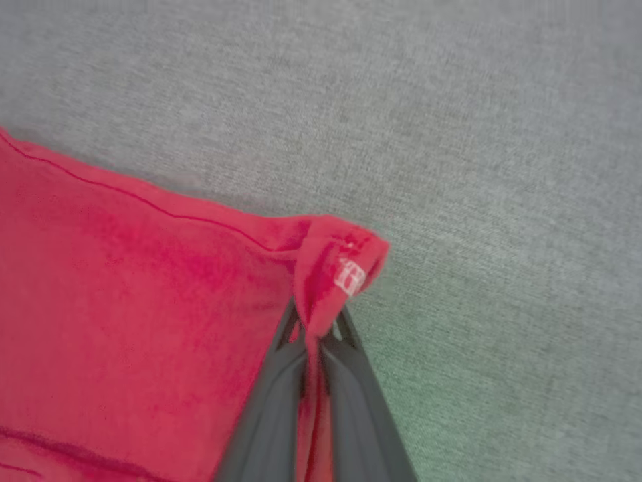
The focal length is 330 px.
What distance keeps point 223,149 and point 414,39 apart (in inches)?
4.12

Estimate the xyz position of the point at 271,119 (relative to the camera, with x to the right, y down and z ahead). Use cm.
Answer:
(-2.2, -5.3, 14.5)

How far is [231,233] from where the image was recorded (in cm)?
12.5

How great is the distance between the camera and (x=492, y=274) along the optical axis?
5.34 inches

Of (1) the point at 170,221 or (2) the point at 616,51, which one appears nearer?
(1) the point at 170,221

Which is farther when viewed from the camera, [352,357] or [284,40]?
[284,40]

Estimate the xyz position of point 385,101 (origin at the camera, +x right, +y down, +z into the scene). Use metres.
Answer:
(0.029, -0.062, 0.149)

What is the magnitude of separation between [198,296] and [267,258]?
0.099 ft

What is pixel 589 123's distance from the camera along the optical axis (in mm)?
152

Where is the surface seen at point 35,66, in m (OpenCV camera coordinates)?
(-0.138, -0.084, 0.149)

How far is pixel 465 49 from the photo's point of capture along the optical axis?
15.7 centimetres

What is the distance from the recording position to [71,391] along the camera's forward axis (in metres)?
0.117

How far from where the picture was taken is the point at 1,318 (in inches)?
4.71

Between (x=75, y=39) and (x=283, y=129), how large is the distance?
115 millimetres

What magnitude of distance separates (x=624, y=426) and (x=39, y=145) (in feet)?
0.852

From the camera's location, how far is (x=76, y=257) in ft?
0.405

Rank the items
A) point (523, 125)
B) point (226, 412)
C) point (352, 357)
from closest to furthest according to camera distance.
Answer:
point (352, 357) → point (226, 412) → point (523, 125)

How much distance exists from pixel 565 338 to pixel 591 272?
30mm

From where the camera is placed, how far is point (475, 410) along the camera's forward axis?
12.8 centimetres

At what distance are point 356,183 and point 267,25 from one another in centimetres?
9.0

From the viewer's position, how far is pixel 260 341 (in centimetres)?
12.0

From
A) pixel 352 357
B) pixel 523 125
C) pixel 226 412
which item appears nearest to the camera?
pixel 352 357

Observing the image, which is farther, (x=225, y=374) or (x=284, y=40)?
(x=284, y=40)
